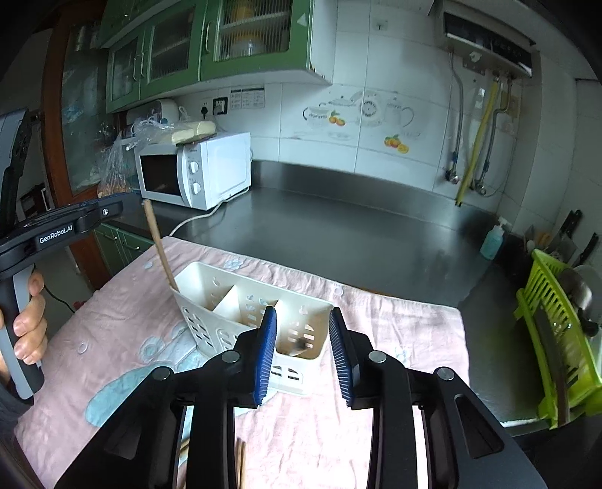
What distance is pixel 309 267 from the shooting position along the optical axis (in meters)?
0.56

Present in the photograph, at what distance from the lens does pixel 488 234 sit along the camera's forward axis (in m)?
0.65

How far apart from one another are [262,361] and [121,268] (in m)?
1.23

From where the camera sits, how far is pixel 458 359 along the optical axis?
32.5 centimetres

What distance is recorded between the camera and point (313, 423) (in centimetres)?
25.3

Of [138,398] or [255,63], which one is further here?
[255,63]

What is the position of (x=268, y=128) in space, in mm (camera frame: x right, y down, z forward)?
(-140, -552, 892)

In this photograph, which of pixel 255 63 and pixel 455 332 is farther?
pixel 255 63

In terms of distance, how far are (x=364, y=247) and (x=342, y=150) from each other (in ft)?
1.48

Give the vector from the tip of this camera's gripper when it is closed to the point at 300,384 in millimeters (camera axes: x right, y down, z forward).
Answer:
(-1, 128, 137)

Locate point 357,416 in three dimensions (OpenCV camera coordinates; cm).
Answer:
(8.0, 22.4, 26.0)

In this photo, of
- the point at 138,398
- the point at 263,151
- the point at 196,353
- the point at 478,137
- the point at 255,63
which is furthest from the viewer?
the point at 263,151

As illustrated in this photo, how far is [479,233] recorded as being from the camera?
782 mm

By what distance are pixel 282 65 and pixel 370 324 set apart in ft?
2.19

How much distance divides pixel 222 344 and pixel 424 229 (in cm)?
81.3

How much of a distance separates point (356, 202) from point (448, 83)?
65.2 cm

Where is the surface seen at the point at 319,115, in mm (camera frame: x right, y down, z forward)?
(77, -561, 801)

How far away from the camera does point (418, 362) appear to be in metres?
0.33

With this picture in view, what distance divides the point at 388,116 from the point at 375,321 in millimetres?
746

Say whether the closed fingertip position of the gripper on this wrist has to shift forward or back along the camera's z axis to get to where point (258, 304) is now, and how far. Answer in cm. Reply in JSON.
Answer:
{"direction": "forward", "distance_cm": 15.7}

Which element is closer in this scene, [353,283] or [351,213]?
[353,283]

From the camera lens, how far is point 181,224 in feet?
2.13

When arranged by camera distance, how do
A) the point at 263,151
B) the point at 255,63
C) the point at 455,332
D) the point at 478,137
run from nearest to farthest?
the point at 455,332 < the point at 255,63 < the point at 478,137 < the point at 263,151

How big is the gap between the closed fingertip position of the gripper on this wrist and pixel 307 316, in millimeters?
144

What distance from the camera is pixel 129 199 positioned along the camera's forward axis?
0.519 ft

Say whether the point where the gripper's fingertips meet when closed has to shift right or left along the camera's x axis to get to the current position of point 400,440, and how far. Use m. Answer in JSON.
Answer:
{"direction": "right", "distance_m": 0.025}

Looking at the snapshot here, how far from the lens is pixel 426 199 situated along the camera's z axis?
32.32 inches
